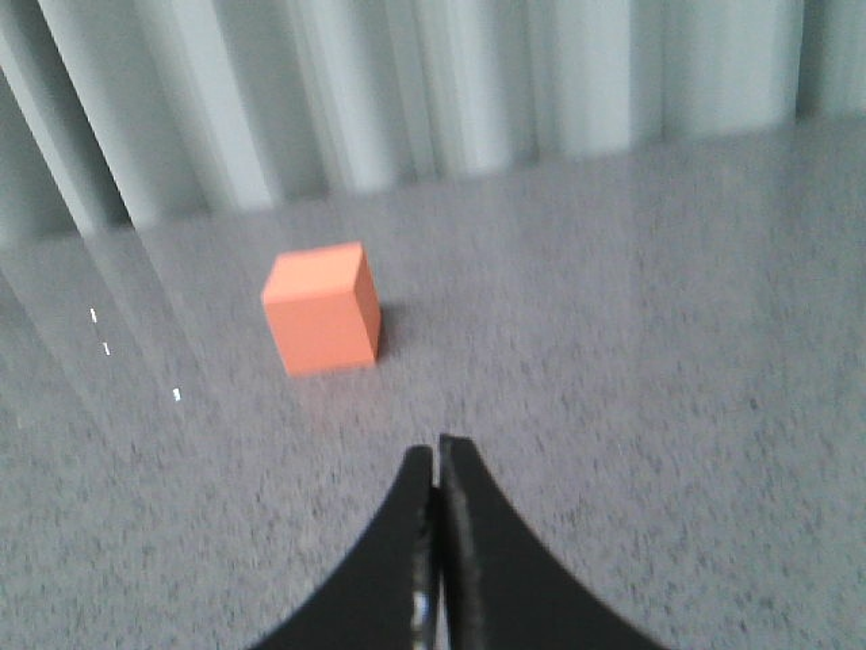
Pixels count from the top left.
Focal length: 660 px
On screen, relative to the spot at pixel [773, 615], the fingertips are higher.
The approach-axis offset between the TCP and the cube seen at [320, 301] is 291 mm.
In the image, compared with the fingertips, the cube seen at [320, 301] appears higher.
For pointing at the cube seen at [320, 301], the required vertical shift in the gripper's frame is down.
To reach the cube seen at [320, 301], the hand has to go left.
